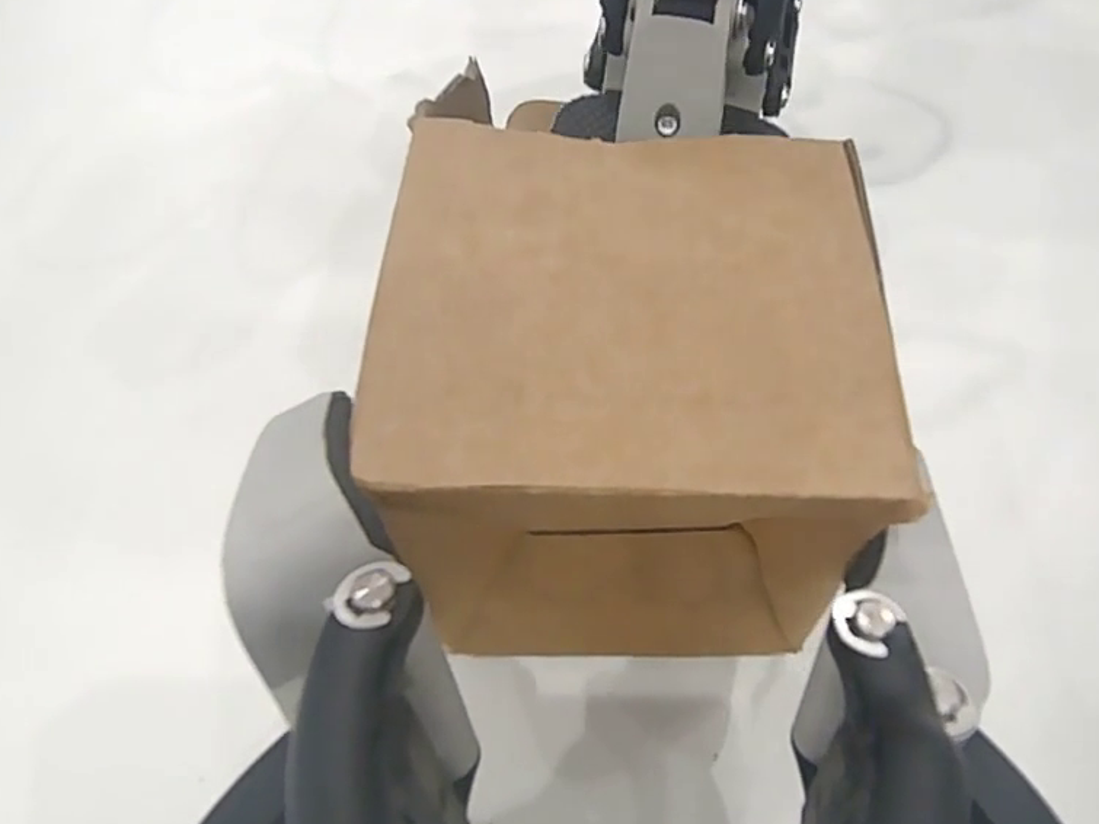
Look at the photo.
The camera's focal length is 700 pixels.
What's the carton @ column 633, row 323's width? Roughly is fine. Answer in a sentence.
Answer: From the image, the width of the carton @ column 633, row 323 is estimated at 0.08 m.
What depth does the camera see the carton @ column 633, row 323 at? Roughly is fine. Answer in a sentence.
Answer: Along the camera's viewing axis, the carton @ column 633, row 323 is 0.10 m out.
